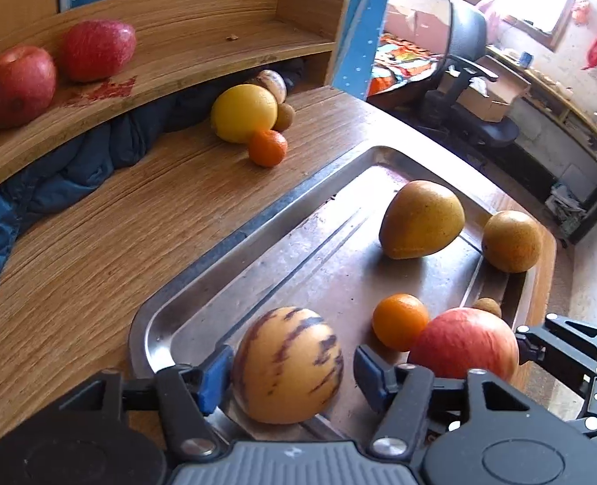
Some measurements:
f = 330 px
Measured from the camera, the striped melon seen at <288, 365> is 114 millimetres away.
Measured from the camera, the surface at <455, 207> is 219 millimetres away.
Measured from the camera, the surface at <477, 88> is 1242 millimetres away.
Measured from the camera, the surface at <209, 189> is 252 millimetres away.
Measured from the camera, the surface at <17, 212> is 178 millimetres away.
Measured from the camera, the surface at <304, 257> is 223 millimetres away.
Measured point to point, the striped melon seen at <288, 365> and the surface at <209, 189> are 178 millimetres apart.
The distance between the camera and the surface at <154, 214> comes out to 227 millimetres.
